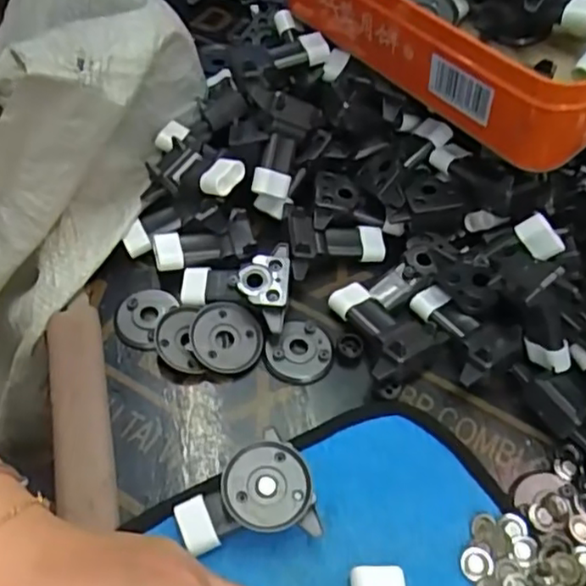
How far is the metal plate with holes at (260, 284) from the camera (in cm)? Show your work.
Edge pixels: (235, 281), (289, 281)
True span ~ 3.2 cm
Span in the image = 289 - 235 = 54 px
Focal length ~ 640 px
Depth = focal length * true span / span in the image = 640 * 3.2 / 54 = 37.9 cm
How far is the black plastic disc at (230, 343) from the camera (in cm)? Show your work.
Edge pixels: (189, 337), (263, 337)
True span ~ 4.4 cm
Span in the image = 263 - 189 = 74 px
Depth = focal length * true span / span in the image = 640 * 4.4 / 74 = 38.1 cm
